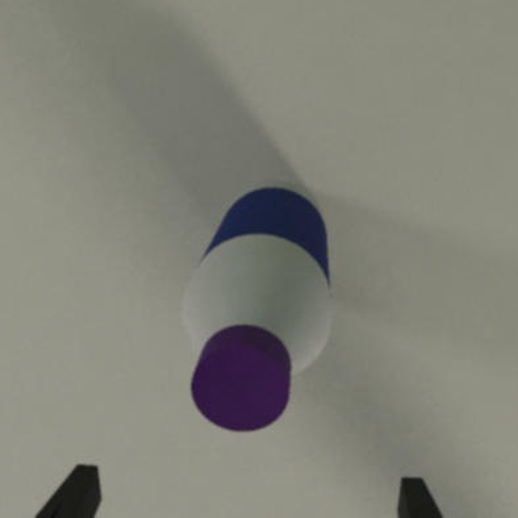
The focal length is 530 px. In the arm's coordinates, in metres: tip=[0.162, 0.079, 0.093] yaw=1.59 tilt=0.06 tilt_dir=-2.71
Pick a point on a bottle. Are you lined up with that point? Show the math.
Bottle: pixel (258, 305)
Going straight down, the gripper lands at: (259, 419)
Gap right in the picture: about -0.002 m
Gap up in the picture: about 0.027 m
Picture right, in the arm's axes = (cos(yaw), sin(yaw)) = (cos(1.59), sin(1.59)) = (-0.019, 1.000)
Picture up, in the arm's axes = (-sin(yaw), cos(yaw)) = (-1.000, -0.019)
Move = gap right * picture right + gap up * picture up = -0.002 * (-0.019, 1.000) + 0.027 * (-1.000, -0.019) = (-0.027, -0.003) m
Target = tip + move = (0.162, 0.079) + (-0.027, -0.003) = (0.135, 0.076) m
Distance to move = sqrt((-0.027)^2 + (-0.003)^2) = 0.027 m
Lined up (within 0.02 m)? 0.027 >= 0.02, so no
